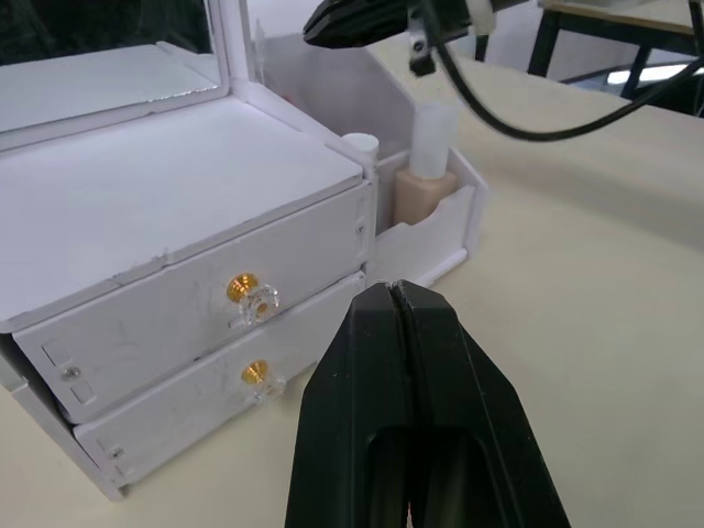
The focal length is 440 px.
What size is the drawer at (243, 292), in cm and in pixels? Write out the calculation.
True size ≈ 14.6 cm
Endpoints: (45, 379), (369, 238)
Size in the image = √((369 − 45)² + (379 − 238)²) = 353 px
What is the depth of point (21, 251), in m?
0.165
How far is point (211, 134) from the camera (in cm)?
24.5
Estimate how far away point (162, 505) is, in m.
0.208
